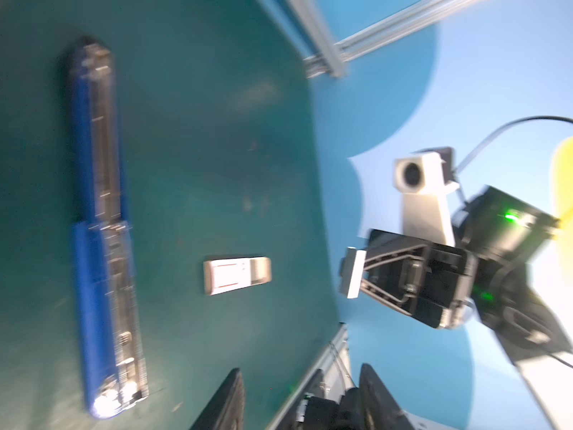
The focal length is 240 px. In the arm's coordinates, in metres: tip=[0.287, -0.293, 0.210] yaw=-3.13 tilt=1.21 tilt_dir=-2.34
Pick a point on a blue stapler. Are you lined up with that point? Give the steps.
Blue stapler: pixel (100, 230)
Where the gripper would land if lowered straight down: (65, 345)
Offset right in the picture ≈ -0.004 m
Offset up in the picture ≈ 0.079 m
Picture right, in the arm's axes = (cos(yaw), sin(yaw)) = (cos(-3.13), sin(-3.13)) = (-1.000, -0.012)
Picture up, in the arm's axes = (-sin(yaw), cos(yaw)) = (0.012, -1.000)
Move = offset right * picture right + offset up * picture up = -0.004 * (-1.000, -0.012) + 0.079 * (0.012, -1.000) = (0.005, -0.079) m
Target = tip + move = (0.287, -0.293) + (0.005, -0.079) = (0.292, -0.372) m
Length of the move = sqrt(0.005^2 + (-0.079)^2) = 0.079 m
Lined up (within 0.02 m)? 0.079 >= 0.02, so no
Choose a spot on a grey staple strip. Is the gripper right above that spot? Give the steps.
Grey staple strip: pixel (352, 273)
Where the gripper would land if lowered straight down: (65, 345)
Offset right in the picture ≈ 0.088 m
Offset up in the picture ≈ 0.047 m
Picture right, in the arm's axes = (cos(yaw), sin(yaw)) = (cos(-3.13), sin(-3.13)) = (-1.000, -0.012)
Picture up, in the arm's axes = (-sin(yaw), cos(yaw)) = (0.012, -1.000)
Move = offset right * picture right + offset up * picture up = 0.088 * (-1.000, -0.012) + 0.047 * (0.012, -1.000) = (-0.087, -0.048) m
Target = tip + move = (0.287, -0.293) + (-0.087, -0.048) = (0.200, -0.341) m
Length of the move = sqrt((-0.087)^2 + (-0.048)^2) = 0.099 m
Lined up (within 0.02 m)? 0.099 >= 0.02, so no
